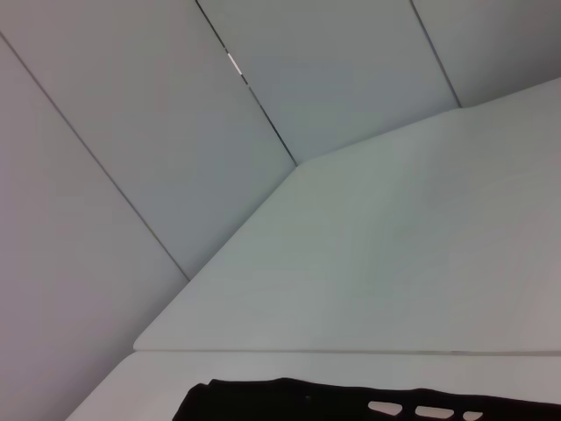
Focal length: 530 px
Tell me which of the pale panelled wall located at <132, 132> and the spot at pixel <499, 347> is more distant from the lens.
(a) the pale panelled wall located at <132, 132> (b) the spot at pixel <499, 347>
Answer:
(a) the pale panelled wall located at <132, 132>
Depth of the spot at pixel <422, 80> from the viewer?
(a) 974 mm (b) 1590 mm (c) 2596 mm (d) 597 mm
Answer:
(a) 974 mm
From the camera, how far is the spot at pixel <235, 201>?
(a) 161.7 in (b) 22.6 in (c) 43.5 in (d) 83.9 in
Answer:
(c) 43.5 in
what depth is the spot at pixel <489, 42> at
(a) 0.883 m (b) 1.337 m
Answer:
(a) 0.883 m
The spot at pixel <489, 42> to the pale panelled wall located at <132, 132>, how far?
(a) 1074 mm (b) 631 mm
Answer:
(b) 631 mm
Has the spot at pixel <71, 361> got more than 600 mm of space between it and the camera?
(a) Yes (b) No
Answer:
(a) Yes
